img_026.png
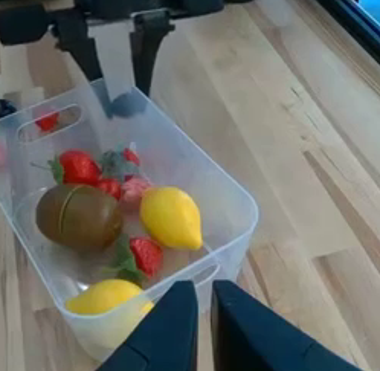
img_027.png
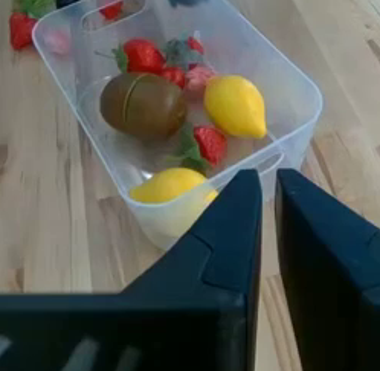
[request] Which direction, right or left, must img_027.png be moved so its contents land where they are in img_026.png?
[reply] left
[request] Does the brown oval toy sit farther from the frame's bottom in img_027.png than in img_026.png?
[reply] yes
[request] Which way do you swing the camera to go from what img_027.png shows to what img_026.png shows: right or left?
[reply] right
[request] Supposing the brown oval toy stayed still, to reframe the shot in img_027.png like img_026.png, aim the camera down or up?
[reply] up
